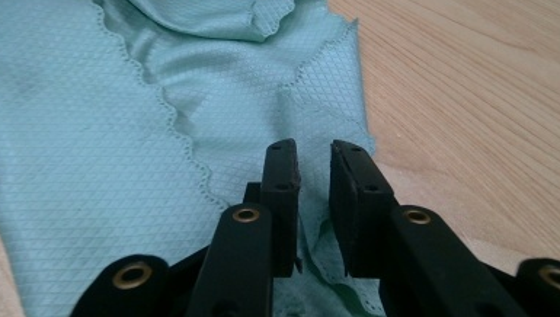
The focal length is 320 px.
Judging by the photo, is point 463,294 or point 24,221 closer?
point 463,294

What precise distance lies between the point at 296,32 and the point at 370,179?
10.4 centimetres

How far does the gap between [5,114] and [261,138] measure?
8.7cm

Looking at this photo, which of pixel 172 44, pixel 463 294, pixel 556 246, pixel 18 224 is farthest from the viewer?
pixel 172 44

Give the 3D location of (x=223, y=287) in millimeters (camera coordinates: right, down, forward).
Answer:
(-9, 21, 51)

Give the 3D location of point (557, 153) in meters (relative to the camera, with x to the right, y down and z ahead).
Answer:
(0.121, -0.002, 0.134)

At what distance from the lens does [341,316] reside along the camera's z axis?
0.088 m

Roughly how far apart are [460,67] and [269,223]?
0.459 ft

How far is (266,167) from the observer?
0.081 metres

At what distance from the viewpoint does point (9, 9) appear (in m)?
0.126

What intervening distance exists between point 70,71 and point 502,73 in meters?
0.196

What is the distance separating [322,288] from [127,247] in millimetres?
58

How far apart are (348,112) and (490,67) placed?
91 millimetres

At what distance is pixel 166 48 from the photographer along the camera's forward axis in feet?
0.465

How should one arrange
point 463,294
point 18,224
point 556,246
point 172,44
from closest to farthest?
1. point 463,294
2. point 18,224
3. point 556,246
4. point 172,44

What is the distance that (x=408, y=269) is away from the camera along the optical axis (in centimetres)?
5.7

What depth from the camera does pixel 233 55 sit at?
137 millimetres

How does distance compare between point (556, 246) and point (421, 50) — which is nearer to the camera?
point (556, 246)

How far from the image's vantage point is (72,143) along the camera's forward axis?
0.353 feet

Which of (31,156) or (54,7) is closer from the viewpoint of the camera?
(31,156)

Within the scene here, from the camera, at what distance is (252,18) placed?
147 millimetres

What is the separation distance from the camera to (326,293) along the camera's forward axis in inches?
3.57

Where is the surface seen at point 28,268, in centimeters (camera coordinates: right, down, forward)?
(-7.0, 3.1, 8.9)
